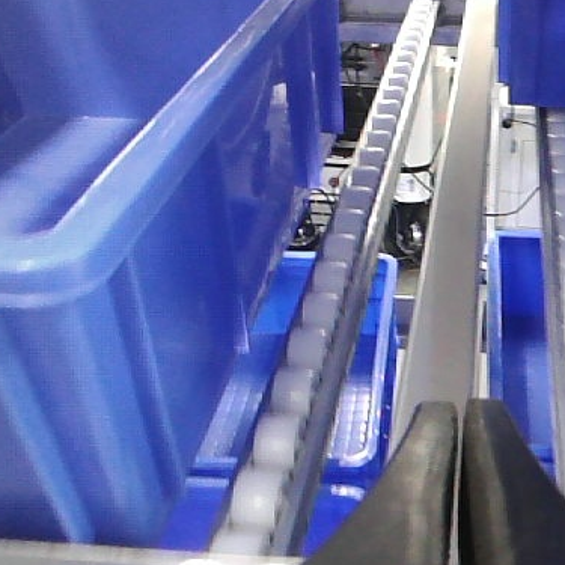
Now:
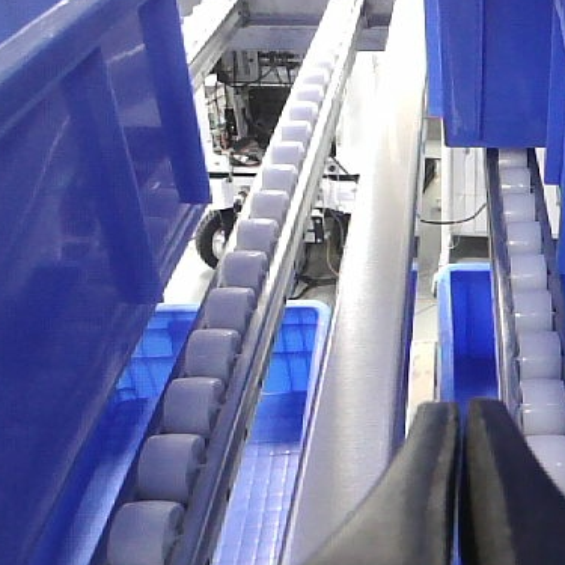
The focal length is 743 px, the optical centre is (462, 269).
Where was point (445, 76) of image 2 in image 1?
[511, 50]
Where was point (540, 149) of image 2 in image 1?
out of view
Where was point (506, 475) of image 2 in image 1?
on the gripper
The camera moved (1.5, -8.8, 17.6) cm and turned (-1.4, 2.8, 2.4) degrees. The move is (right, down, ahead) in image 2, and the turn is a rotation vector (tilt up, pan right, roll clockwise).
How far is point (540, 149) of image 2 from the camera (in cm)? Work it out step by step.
In image 1: out of view, so can't triangulate
Depth ~ 56.2 cm
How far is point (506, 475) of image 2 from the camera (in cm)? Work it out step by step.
In image 1: it moves with the camera, so can't triangulate
Depth ~ 9.1 cm
